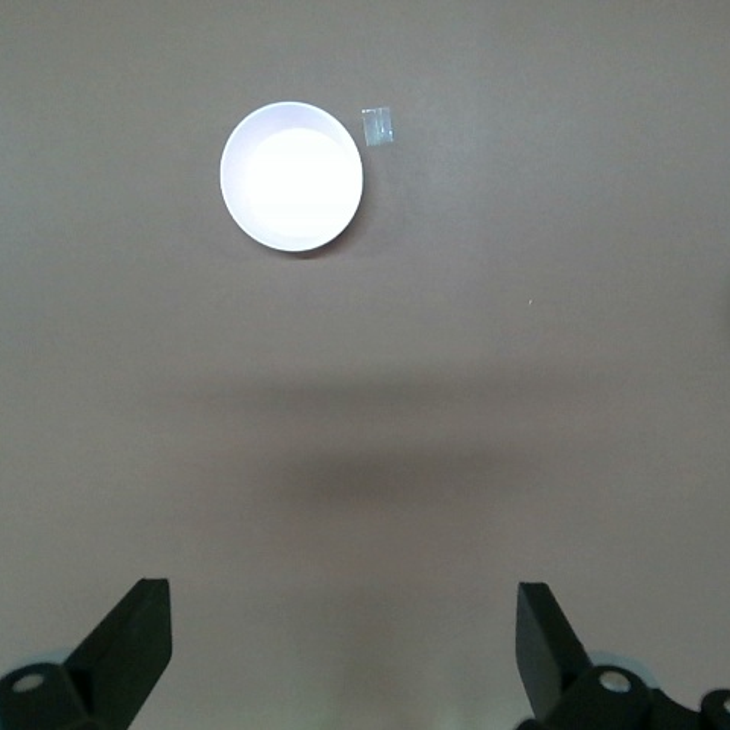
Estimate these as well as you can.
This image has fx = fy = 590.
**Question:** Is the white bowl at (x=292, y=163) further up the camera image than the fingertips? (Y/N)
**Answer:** Y

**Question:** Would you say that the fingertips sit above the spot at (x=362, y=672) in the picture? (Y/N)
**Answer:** Y

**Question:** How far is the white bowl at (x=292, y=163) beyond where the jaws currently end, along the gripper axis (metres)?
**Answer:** 0.379

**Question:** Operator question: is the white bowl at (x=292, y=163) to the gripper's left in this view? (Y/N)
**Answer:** Y

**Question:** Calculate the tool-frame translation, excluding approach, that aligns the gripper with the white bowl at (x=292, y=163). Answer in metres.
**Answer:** 0.071 left, 0.215 up

